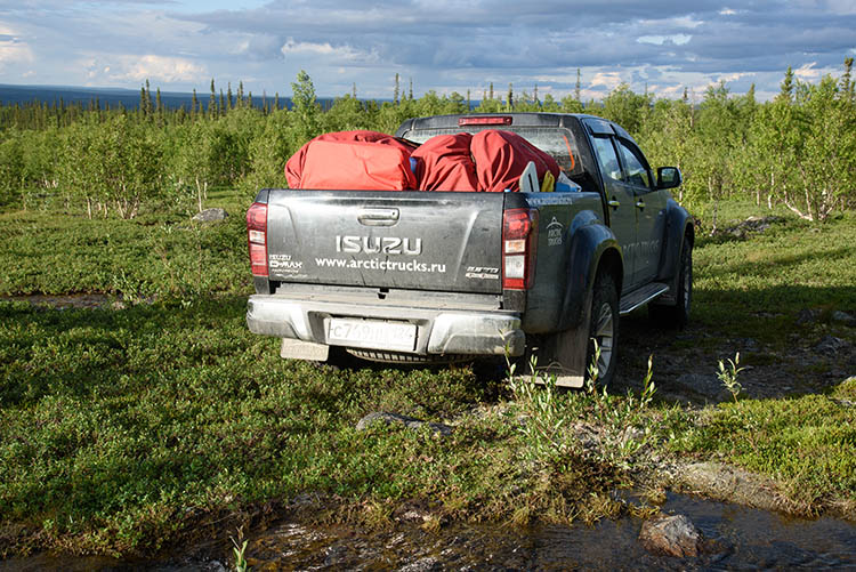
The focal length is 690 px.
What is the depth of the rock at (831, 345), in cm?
725.0
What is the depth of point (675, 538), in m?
3.15
